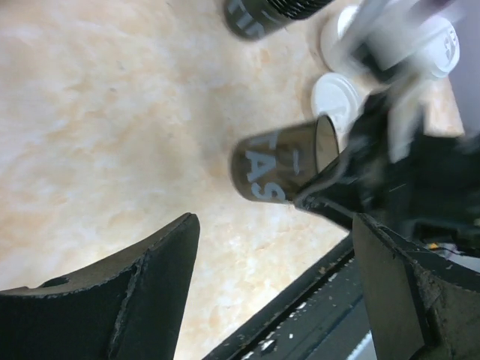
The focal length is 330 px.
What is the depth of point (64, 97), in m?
0.291
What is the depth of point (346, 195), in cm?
23.6
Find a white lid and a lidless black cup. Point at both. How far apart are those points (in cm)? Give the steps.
White lid: pixel (336, 99), depth ≈ 48.1 cm
Lidless black cup: pixel (281, 157), depth ≈ 28.1 cm
Difference across the image ≈ 13.2 cm
Depth difference = 48.1 − 28.1 = 20.0 cm
Straight-line distance = √(difference across the image² + depth difference²) = √(13.2² + 20.0²) = 24.0 cm
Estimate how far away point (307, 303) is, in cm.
43.3
